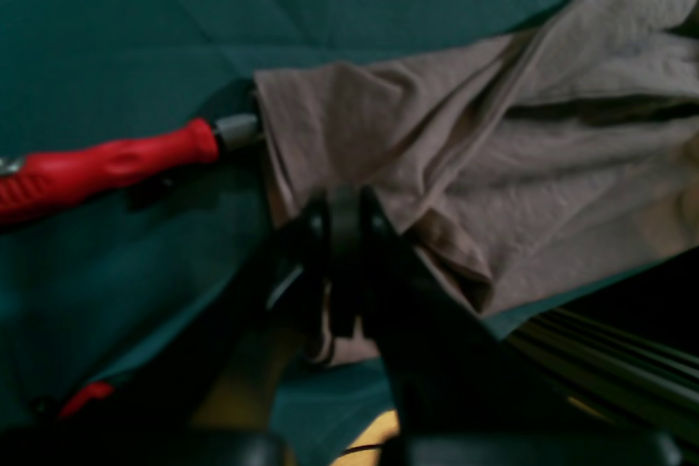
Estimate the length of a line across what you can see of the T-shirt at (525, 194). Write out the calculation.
Physical span ≈ 16.0 cm
Opposite edges: (490, 38), (549, 295)
Span in the image = √((549 − 490)² + (295 − 38)²) = 264 px
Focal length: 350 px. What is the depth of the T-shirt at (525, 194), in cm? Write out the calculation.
Depth = focal length × physical span ÷ span in the image = 350 × 16.0 ÷ 264 = 21.2 cm
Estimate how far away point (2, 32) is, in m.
0.113
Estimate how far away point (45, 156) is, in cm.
11.6
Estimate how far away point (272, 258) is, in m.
0.079
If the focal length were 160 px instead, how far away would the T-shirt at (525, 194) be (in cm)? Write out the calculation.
Depth = focal length × physical span ÷ span in the image = 160 × 16.0 ÷ 264 = 9.7 cm
